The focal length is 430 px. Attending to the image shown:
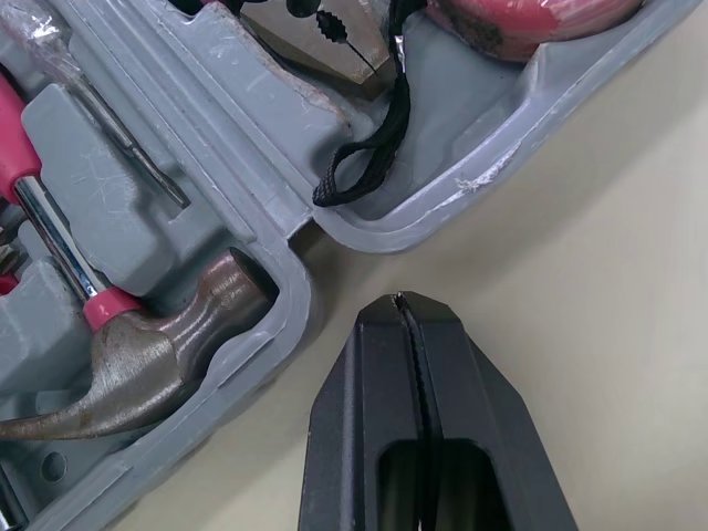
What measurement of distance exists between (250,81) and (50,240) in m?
0.070

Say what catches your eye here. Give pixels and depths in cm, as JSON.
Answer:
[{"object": "hammer", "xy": [144, 370], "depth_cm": 10.3}]

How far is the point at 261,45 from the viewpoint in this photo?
114mm

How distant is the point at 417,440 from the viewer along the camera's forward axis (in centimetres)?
5.8

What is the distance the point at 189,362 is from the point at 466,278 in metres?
0.069

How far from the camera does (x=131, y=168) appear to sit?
11.7 cm

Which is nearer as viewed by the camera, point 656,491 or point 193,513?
point 656,491

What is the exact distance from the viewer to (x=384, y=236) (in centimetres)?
9.4

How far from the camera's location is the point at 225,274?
103 mm

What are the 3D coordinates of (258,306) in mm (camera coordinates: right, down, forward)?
(-23, 8, 100)

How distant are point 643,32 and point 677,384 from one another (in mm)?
76

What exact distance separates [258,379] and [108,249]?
0.054 m

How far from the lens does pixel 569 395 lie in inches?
3.97

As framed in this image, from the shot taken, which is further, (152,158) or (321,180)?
(152,158)

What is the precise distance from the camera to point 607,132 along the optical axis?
10.9cm

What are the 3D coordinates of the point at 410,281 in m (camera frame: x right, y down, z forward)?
(0.014, 0.003, 0.112)

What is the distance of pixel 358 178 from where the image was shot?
0.104 meters
